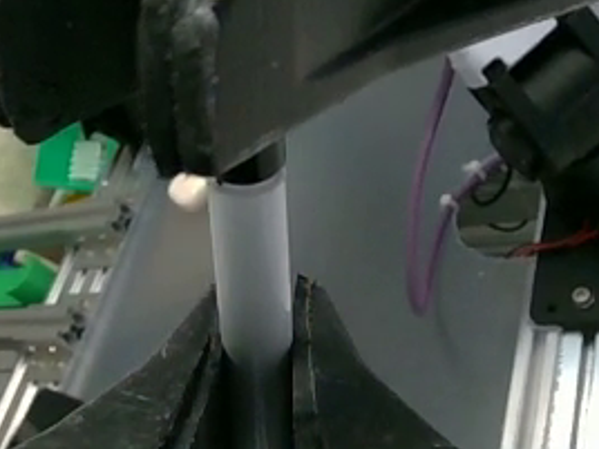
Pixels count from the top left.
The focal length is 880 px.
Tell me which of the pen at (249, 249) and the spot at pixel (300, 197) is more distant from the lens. spot at pixel (300, 197)
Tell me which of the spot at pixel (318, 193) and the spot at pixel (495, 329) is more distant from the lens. spot at pixel (318, 193)
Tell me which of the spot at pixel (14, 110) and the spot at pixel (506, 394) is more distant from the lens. spot at pixel (506, 394)
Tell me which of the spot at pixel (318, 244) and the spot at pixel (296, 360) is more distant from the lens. spot at pixel (318, 244)
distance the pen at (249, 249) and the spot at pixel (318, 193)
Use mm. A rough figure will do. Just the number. 632
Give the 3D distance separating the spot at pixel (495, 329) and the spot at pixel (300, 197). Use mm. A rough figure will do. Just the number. 237
